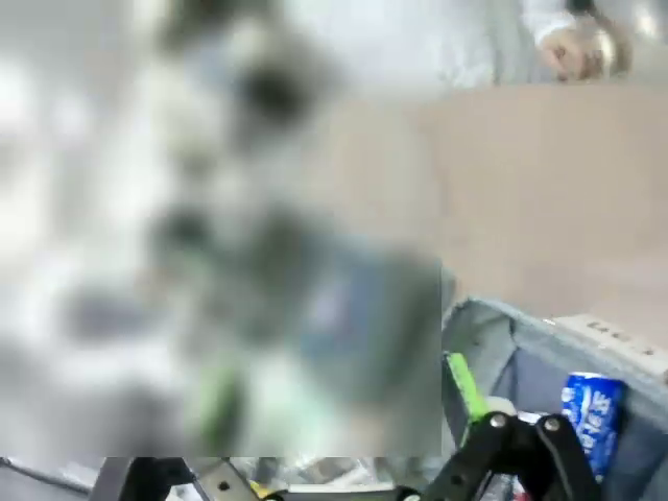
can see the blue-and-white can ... true
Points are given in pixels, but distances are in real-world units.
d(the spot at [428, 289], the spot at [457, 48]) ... 43.0 cm
